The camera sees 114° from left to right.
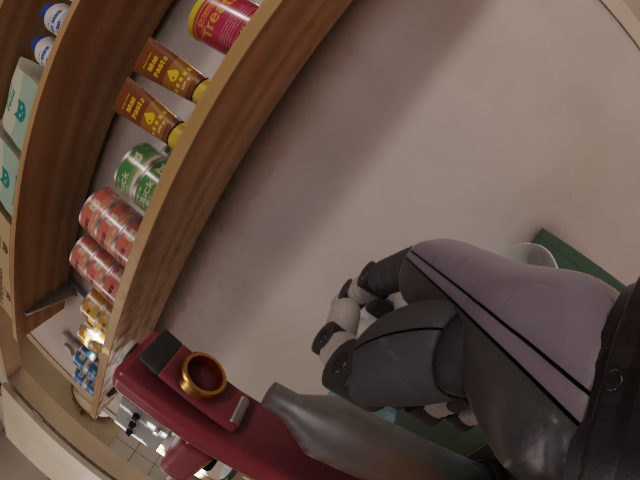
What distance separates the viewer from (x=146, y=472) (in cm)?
151.3

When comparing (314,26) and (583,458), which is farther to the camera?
(314,26)

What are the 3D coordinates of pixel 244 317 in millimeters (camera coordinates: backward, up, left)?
(-602, -150, 146)

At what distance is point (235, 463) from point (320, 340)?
0.166 metres

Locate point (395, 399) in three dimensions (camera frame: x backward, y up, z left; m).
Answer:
(-0.081, -0.045, -0.021)

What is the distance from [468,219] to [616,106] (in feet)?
1.211

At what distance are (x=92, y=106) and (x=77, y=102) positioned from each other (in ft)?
0.132

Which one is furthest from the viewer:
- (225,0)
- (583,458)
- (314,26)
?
(314,26)

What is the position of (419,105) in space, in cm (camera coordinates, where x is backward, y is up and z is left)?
(-43.6, 20.0, -14.8)

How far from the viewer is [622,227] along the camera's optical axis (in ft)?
1.395

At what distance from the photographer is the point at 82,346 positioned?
0.510 meters

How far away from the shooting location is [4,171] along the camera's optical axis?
37.5 cm

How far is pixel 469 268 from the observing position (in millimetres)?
79

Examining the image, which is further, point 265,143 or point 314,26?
point 265,143

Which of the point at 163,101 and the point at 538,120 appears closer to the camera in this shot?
the point at 538,120

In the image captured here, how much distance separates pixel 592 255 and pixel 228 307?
71.2 centimetres

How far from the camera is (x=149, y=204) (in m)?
0.327

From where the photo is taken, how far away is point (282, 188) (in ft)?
1.671

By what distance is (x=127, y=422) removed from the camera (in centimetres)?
72.9

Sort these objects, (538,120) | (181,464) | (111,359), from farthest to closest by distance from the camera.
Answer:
(111,359) > (538,120) > (181,464)

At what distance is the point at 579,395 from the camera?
3.4 centimetres

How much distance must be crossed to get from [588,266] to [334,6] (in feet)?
1.555

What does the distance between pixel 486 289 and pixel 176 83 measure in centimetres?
35.6
